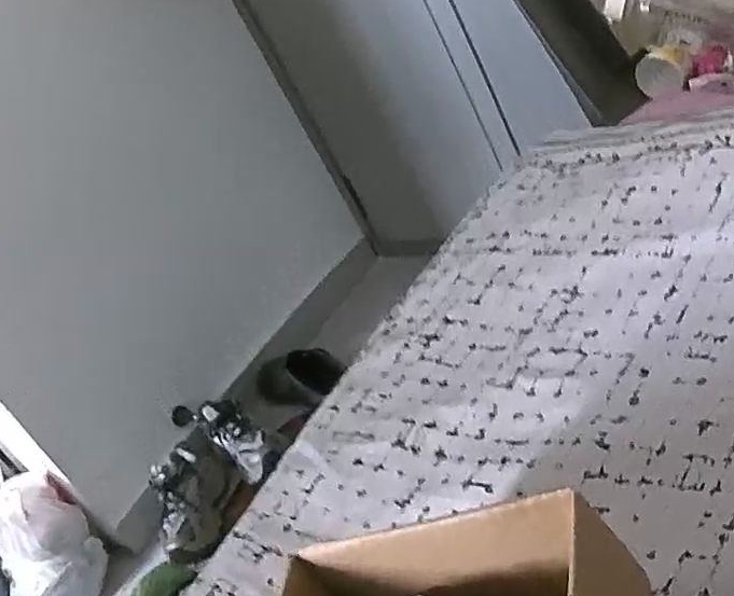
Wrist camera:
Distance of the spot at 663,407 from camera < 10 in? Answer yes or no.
no
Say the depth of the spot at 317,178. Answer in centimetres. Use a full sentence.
From the viewpoint of this photo, the spot at 317,178 is 186.9 cm away.
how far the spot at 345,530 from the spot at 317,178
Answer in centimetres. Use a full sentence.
The spot at 317,178 lies at a distance from the spot at 345,530 of about 142.2 cm.
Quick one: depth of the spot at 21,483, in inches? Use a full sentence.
The z-distance from the camera to the spot at 21,483 is 54.8 in.
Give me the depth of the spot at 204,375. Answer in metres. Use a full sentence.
The estimated depth of the spot at 204,375 from the camera is 1.636 m.
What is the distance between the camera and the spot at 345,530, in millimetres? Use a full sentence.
The spot at 345,530 lies at roughly 518 mm from the camera.
